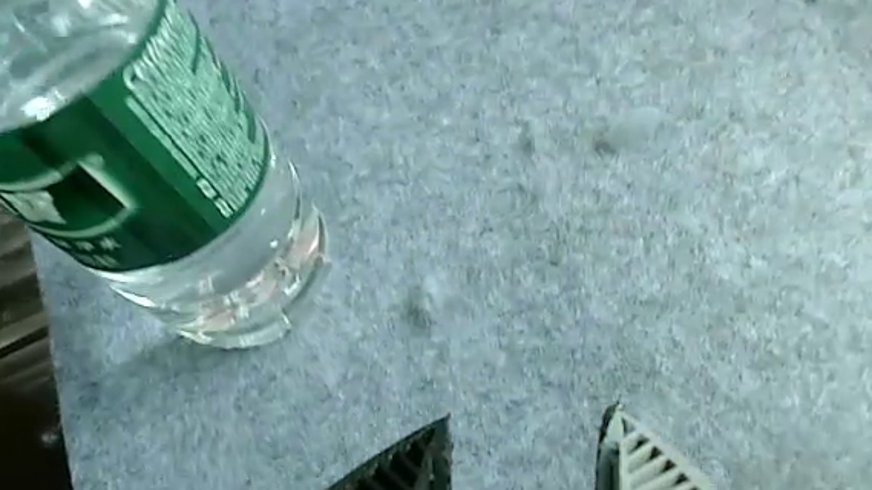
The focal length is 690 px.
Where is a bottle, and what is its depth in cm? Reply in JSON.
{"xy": [170, 164], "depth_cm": 15.3}
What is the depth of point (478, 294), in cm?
23.0
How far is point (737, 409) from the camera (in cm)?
20.3
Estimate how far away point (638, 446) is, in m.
0.12
